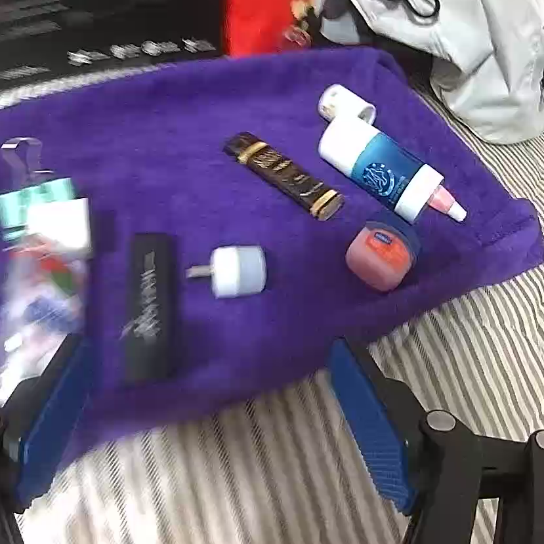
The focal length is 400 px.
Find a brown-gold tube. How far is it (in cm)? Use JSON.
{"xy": [289, 177], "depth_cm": 23.3}
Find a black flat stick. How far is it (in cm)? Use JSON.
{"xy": [151, 305], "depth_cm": 17.9}
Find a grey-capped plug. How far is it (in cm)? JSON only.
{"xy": [236, 272], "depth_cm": 18.3}
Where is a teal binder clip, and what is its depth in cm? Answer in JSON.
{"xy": [31, 188], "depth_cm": 20.8}
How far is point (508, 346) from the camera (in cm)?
18.1
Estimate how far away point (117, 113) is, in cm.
26.1
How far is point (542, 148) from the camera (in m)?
0.305
